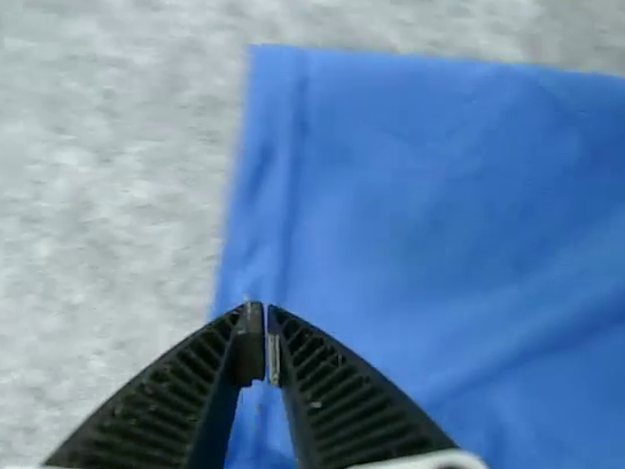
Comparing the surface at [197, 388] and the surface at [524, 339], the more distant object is the surface at [524, 339].
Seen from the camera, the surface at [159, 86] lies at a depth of 17.5 cm.
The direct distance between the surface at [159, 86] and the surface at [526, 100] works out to 12.0 cm.
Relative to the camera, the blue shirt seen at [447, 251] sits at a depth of 17.7 cm.
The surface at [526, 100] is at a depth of 17.0 cm.
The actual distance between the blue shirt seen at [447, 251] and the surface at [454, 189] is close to 2.1 cm.
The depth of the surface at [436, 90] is 17.1 cm.
